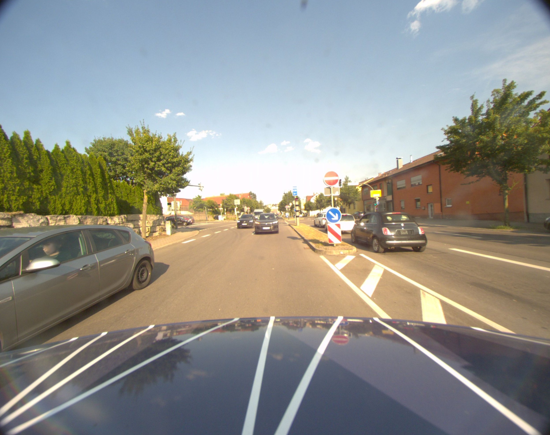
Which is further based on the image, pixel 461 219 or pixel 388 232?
pixel 461 219

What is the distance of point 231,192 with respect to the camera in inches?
2503

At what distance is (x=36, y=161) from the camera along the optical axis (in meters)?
7.45

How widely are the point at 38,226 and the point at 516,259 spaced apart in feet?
51.8

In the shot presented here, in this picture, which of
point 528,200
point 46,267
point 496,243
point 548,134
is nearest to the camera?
point 46,267

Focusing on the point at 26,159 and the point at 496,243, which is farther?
the point at 496,243

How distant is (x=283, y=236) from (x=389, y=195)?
29.1m

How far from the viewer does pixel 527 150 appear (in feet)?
36.9

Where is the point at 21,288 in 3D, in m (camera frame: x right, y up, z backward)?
(-2.92, -0.81, -2.29)

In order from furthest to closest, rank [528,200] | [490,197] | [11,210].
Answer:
[490,197]
[528,200]
[11,210]

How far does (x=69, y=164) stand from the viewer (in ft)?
28.7

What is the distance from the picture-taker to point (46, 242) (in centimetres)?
289

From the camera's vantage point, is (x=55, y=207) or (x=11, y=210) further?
(x=55, y=207)

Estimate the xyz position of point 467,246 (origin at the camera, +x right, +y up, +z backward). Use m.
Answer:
(8.15, -1.23, -8.59)

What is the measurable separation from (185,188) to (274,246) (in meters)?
9.36

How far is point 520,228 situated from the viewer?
494 inches

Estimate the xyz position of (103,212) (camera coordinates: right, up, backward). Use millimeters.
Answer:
(-8903, 252, -10320)

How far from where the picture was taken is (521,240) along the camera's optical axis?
9.58m

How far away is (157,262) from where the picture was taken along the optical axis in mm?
7465

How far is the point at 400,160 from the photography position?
117 feet

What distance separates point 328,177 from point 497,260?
584 centimetres

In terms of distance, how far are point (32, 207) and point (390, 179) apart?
39.7 m

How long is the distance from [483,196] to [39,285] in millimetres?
29238
